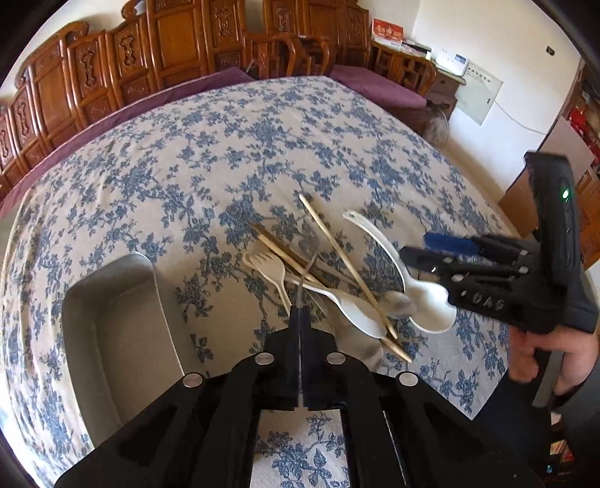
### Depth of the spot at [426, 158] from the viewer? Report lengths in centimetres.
36.7

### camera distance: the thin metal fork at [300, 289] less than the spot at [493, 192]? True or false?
true

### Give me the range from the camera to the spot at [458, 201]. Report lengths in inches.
12.4

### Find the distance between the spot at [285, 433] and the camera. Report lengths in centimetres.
15.2

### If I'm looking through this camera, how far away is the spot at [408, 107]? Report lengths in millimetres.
833

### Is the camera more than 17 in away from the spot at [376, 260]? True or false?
false

